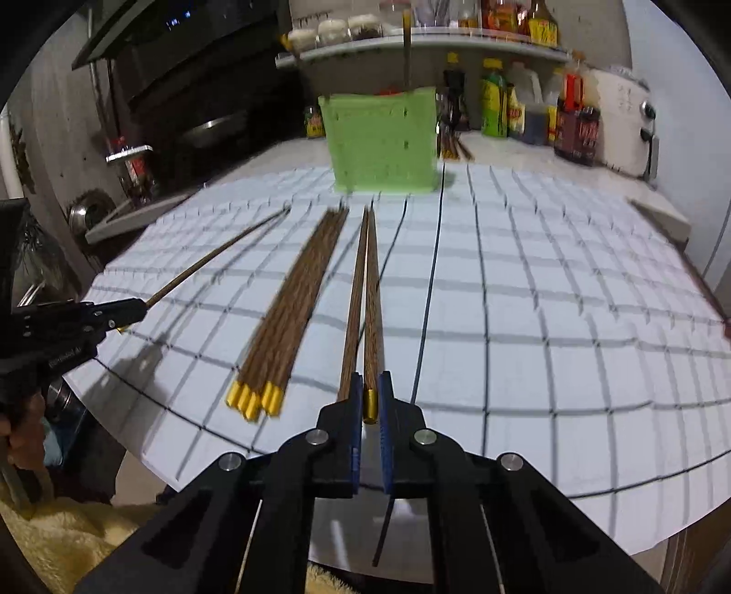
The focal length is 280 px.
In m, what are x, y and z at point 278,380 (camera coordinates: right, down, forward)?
(-0.053, 0.040, 0.156)

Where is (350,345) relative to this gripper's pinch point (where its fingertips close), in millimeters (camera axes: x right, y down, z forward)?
(-13, -16, 42)

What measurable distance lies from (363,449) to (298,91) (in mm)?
986

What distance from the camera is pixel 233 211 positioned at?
37.0 centimetres

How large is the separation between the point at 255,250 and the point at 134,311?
14.5cm

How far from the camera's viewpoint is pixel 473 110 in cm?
62.0

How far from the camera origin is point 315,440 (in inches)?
2.96

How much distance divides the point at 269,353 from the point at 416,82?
84.6cm

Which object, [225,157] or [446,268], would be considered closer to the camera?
[446,268]

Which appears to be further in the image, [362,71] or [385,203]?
[362,71]

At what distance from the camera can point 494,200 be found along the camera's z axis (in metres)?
0.30

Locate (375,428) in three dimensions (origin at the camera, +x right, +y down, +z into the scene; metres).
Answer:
(0.003, 0.060, 0.136)

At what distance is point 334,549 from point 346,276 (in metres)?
0.19

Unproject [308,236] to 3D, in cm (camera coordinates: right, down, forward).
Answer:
(-6.4, -8.0, 28.3)

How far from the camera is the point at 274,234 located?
0.30 m

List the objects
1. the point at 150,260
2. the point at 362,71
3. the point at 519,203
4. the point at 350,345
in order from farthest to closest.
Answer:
the point at 362,71 > the point at 150,260 > the point at 519,203 > the point at 350,345

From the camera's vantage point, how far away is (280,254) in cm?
26.4

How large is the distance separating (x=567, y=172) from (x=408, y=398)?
56.1cm

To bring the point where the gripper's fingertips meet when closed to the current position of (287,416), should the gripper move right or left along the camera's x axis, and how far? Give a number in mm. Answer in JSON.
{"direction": "left", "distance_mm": 46}

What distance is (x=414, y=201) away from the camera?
31.2cm

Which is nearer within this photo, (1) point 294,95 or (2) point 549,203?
(2) point 549,203

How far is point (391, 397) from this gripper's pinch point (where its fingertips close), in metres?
0.03

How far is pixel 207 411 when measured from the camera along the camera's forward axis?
149 millimetres

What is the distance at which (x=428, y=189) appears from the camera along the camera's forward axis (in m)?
0.33

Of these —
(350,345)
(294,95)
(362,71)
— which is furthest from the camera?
(294,95)

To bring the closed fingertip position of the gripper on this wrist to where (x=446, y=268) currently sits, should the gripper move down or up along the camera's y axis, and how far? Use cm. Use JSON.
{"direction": "up", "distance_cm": 7.1}

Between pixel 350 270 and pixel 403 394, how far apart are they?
0.12 metres
